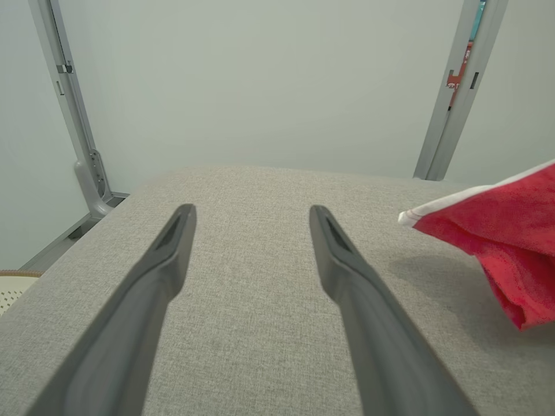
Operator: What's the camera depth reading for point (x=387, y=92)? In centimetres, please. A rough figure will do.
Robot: 68
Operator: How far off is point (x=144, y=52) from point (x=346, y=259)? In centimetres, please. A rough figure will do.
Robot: 82
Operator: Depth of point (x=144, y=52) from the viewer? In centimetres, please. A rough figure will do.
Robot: 69
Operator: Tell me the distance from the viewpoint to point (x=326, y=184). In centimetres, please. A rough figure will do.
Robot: 43
